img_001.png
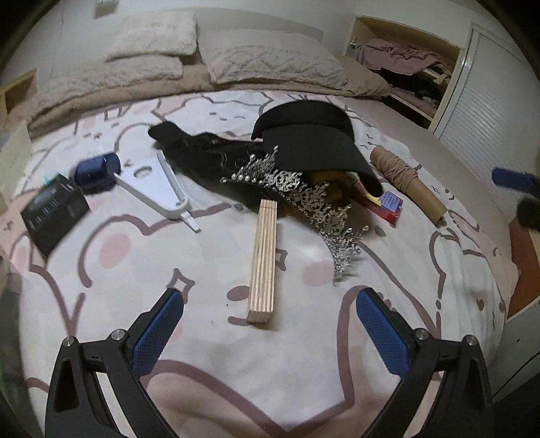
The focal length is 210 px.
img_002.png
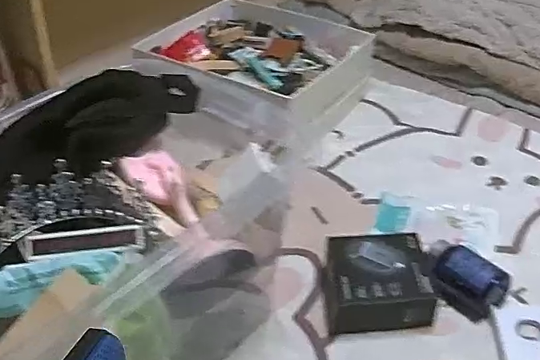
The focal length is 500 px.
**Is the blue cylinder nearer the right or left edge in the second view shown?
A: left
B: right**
B

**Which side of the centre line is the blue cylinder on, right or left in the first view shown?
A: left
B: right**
A

